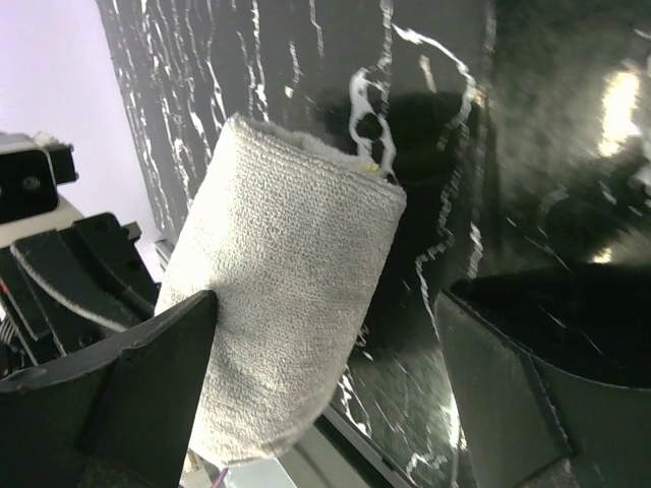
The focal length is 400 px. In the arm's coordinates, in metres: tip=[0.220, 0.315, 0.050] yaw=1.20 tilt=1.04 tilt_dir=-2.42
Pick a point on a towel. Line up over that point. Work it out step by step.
Towel: pixel (288, 233)
Spot straight below the gripper: (324, 300)
Error right in the image ≈ -0.004 m
Error up in the image ≈ 0.029 m
Image right, in the arm's axes = (cos(yaw), sin(yaw)) = (cos(1.20), sin(1.20)) = (0.362, 0.932)
Image up, in the arm's axes = (-sin(yaw), cos(yaw)) = (-0.932, 0.362)
Move = error right · image right + error up · image up = -0.004 · (0.362, 0.932) + 0.029 · (-0.932, 0.362) = (-0.028, 0.007) m
New position = tip + move = (0.220, 0.315) + (-0.028, 0.007) = (0.192, 0.322) m
Length of the move = √((-0.028)² + 0.007²) = 0.029 m
Lined up already (within 0.02 m)? 0.029 ≥ 0.02, so no
